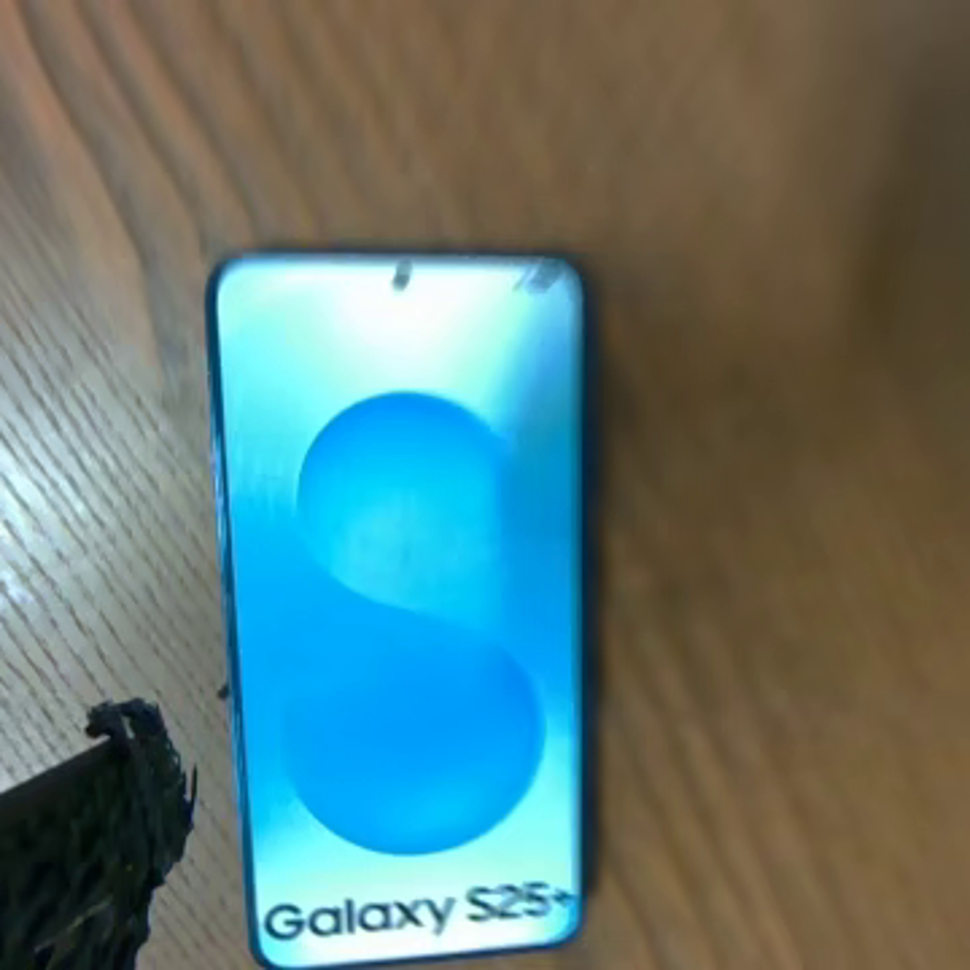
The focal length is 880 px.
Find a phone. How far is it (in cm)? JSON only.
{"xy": [400, 359], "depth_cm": 17.5}
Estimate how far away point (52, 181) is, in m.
0.17
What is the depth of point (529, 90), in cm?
17.9
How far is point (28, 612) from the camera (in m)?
0.18
